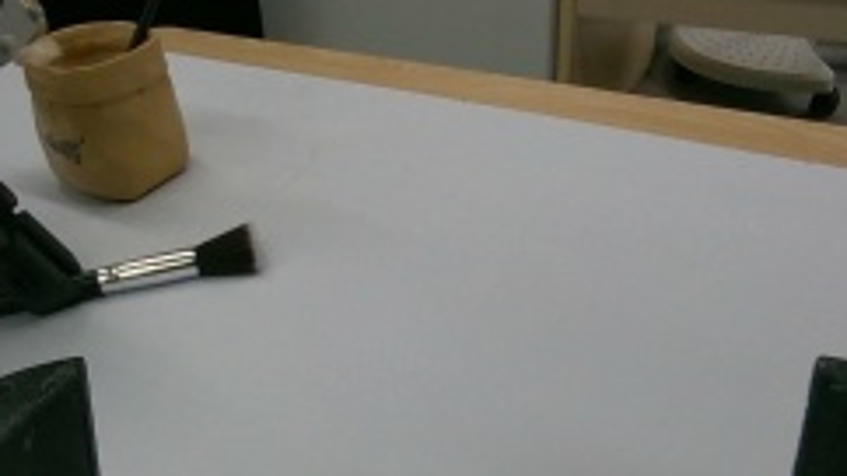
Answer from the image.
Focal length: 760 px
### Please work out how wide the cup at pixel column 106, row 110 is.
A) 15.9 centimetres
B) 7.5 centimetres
B)

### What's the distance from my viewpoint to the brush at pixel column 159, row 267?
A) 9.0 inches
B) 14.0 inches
B)

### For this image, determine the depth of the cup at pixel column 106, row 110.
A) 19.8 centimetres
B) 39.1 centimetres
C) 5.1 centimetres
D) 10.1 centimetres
B)

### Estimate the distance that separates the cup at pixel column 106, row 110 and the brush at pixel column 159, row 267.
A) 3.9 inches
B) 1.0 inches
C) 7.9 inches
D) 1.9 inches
A)

